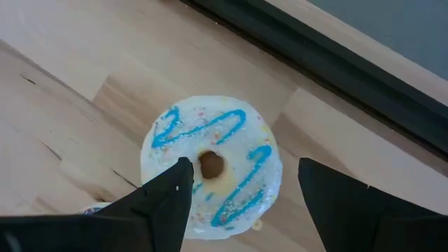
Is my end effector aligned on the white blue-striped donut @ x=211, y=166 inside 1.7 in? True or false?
true
